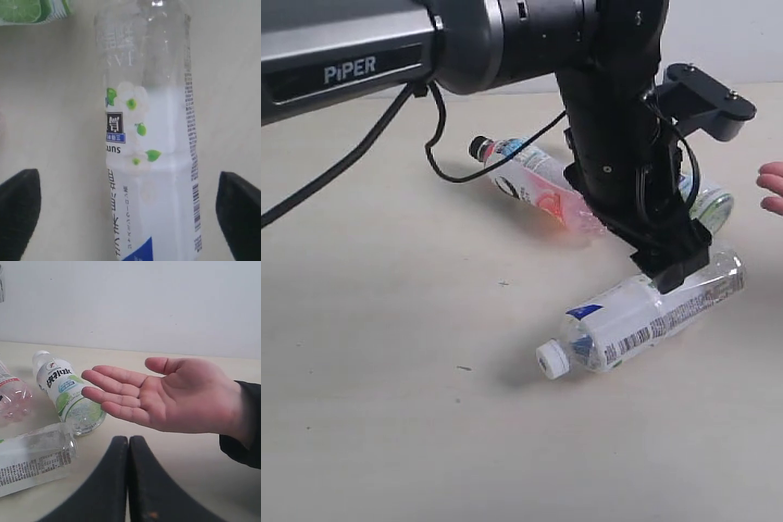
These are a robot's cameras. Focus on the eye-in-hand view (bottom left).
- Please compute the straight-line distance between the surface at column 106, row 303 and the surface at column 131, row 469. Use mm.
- ~566 millimetres
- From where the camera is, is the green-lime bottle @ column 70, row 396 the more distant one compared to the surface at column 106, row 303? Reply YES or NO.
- NO
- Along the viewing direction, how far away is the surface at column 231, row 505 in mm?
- ~330 millimetres
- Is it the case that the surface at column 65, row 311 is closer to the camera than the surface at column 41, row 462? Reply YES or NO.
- NO
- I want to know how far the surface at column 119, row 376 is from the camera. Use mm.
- ~286 millimetres
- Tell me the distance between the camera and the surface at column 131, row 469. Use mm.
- ~98 millimetres
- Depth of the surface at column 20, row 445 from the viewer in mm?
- ~301 millimetres
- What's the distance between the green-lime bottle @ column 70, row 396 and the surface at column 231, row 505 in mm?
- ~249 millimetres
